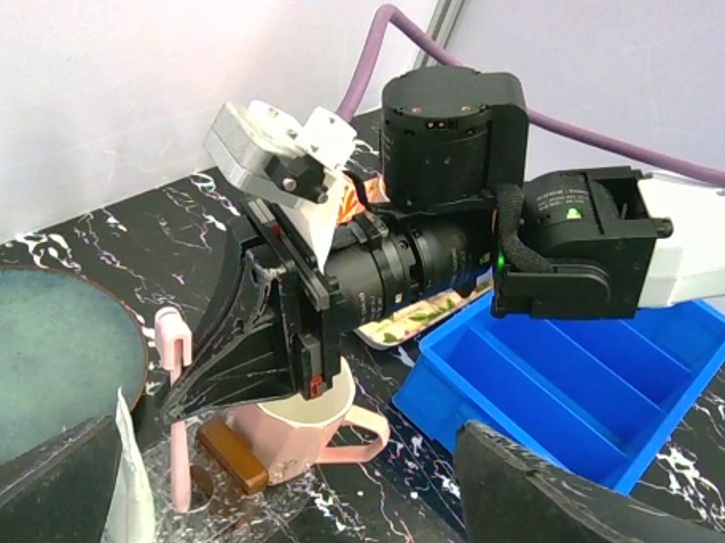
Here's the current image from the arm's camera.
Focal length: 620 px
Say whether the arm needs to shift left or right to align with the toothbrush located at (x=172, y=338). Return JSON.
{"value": "left"}

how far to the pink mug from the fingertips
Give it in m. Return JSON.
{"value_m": 0.269}

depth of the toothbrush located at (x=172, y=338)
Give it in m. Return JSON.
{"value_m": 0.317}

